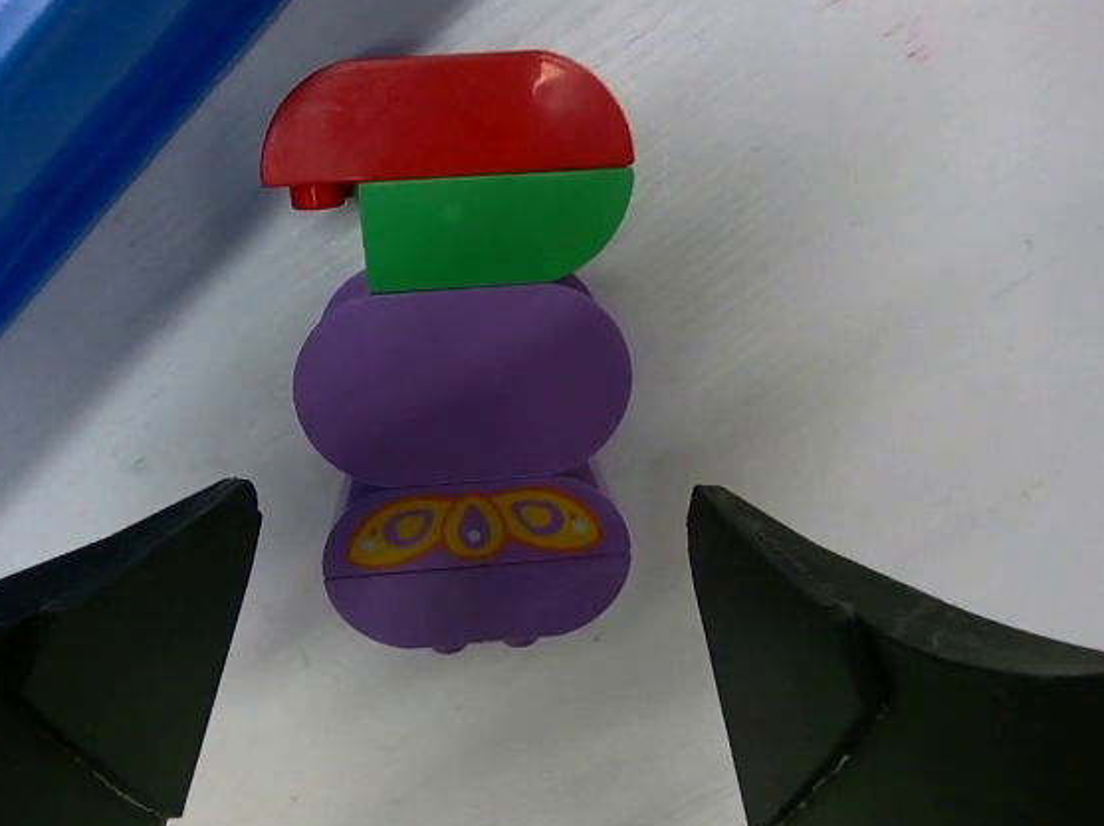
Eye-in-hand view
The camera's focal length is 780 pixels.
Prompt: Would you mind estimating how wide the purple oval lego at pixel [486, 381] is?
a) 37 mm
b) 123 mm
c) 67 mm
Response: a) 37 mm

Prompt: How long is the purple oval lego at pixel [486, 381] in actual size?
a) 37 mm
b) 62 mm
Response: b) 62 mm

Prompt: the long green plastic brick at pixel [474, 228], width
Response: 19 mm.

